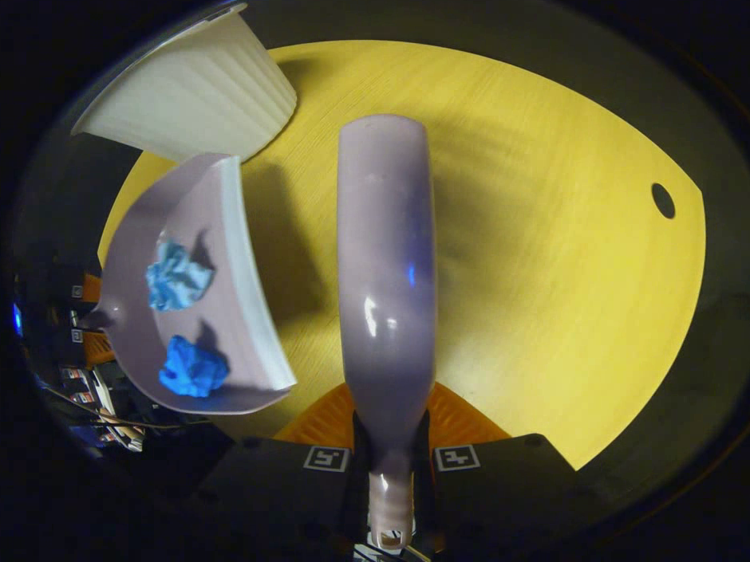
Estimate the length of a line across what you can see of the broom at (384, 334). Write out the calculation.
Real size: about 3.6 cm
Edges: (341, 336), (435, 333)
Size in pixels = sqrt((435 - 341)^2 + (336 - 333)^2) = 94 px
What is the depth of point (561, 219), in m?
0.181
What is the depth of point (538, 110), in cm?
17.5
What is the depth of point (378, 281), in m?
0.087
